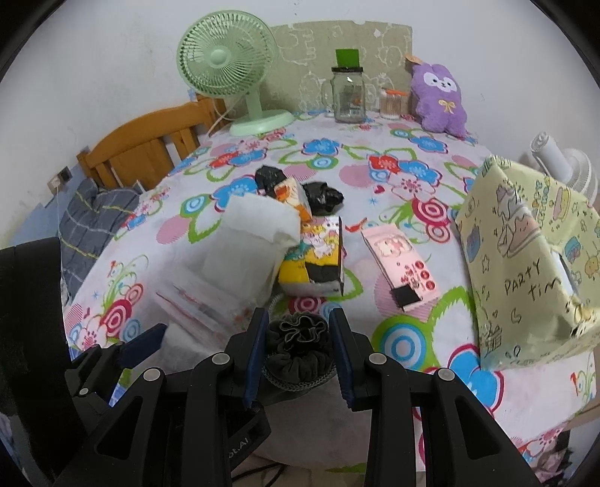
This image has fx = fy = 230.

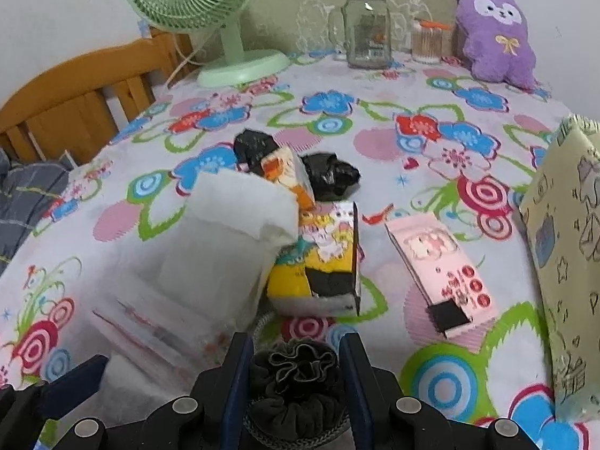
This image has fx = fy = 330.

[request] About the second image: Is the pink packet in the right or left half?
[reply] Right
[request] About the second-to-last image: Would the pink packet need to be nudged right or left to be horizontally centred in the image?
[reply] Left
